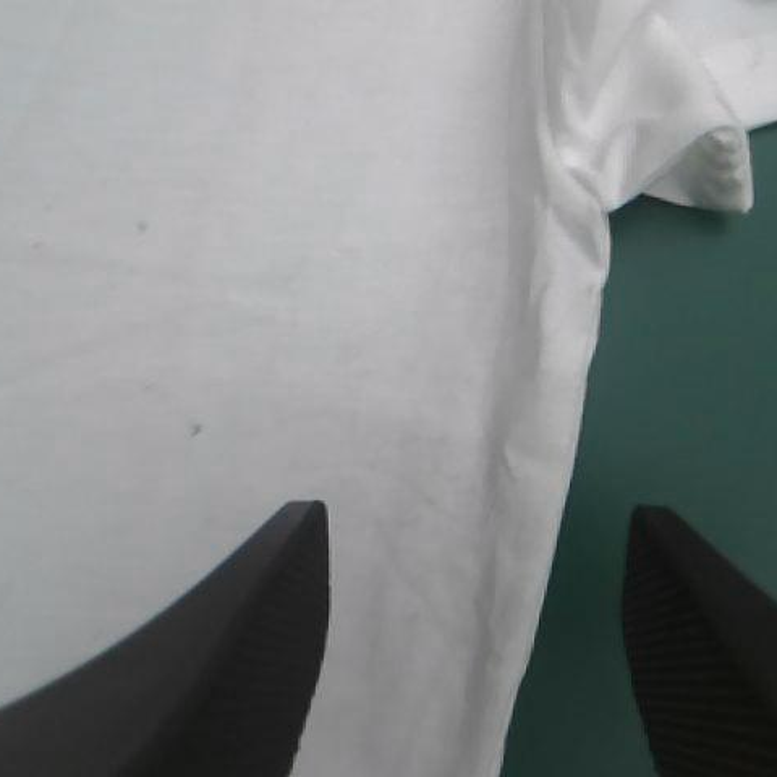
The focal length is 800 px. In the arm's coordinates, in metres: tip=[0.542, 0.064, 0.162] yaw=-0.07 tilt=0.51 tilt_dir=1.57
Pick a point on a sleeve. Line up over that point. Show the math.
Sleeve: pixel (658, 84)
Spot straight below the gripper: (483, 525)
Gap right in the picture ~ 0.046 m
Gap up in the picture ~ 0.118 m
Picture right, in the arm's axes = (cos(yaw), sin(yaw)) = (cos(-0.07), sin(-0.07)) = (0.998, -0.070)
Picture up, in the arm's axes = (-sin(yaw), cos(yaw)) = (0.070, 0.998)
Move = gap right * picture right + gap up * picture up = 0.046 * (0.998, -0.070) + 0.118 * (0.070, 0.998) = (0.054, 0.115) m
New position = tip + move = (0.542, 0.064) + (0.054, 0.115) = (0.596, 0.179) m
Length of the move = sqrt(0.054**2 + 0.115**2) = 0.127 m
Lined up to begin with (within 0.02 m)? 0.127 >= 0.02, so no
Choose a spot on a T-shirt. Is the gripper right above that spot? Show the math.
T-shirt: pixel (280, 246)
Spot straight below the gripper: (483, 525)
Gap right in the picture ~ -0.056 m
Gap up in the picture ~ 0.072 m
Picture right, in the arm's axes = (cos(yaw), sin(yaw)) = (cos(-0.07), sin(-0.07)) = (0.998, -0.070)
Picture up, in the arm's axes = (-sin(yaw), cos(yaw)) = (0.070, 0.998)
Move = gap right * picture right + gap up * picture up = -0.056 * (0.998, -0.070) + 0.072 * (0.070, 0.998) = (-0.051, 0.076) m
New position = tip + move = (0.542, 0.064) + (-0.051, 0.076) = (0.491, 0.140) m
Length of the move = sqrt((-0.051)**2 + 0.076**2) = 0.092 m
Lined up (within 0.02 m)? 0.092 >= 0.02, so no
